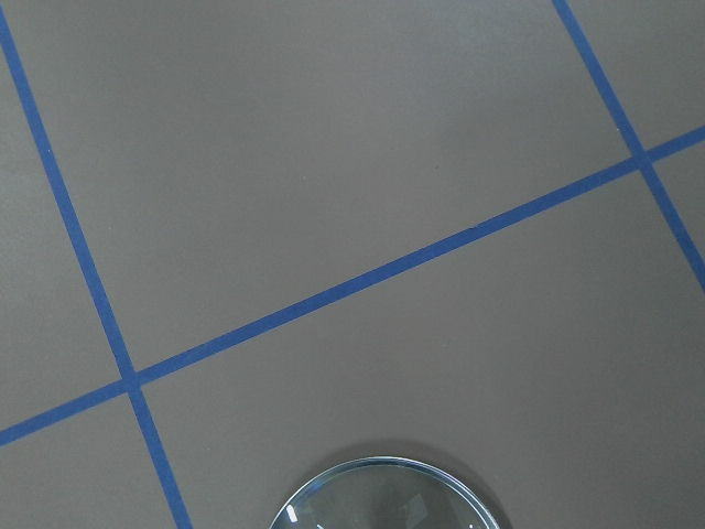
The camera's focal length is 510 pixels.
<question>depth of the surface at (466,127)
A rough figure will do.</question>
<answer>37 cm</answer>
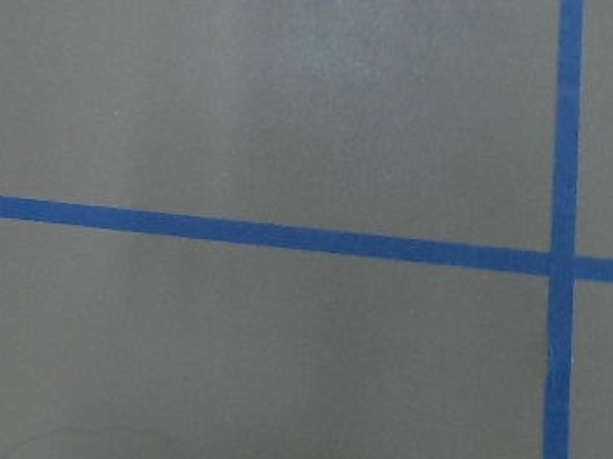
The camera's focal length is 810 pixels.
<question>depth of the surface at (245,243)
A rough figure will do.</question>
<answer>33 cm</answer>
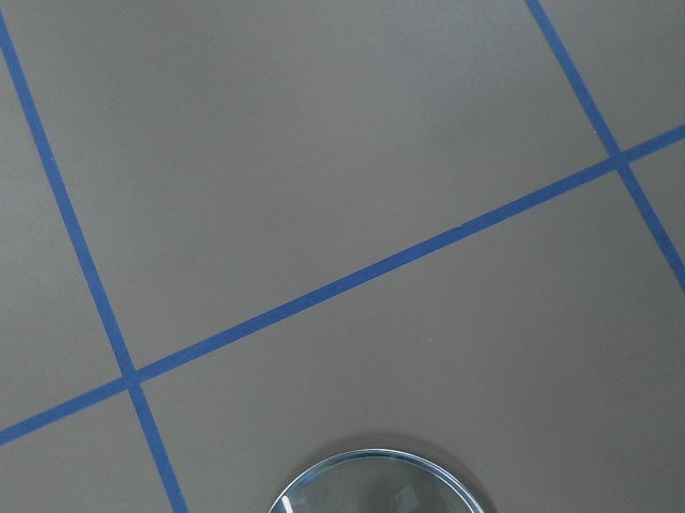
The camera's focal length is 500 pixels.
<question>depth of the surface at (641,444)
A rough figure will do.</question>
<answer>35 cm</answer>
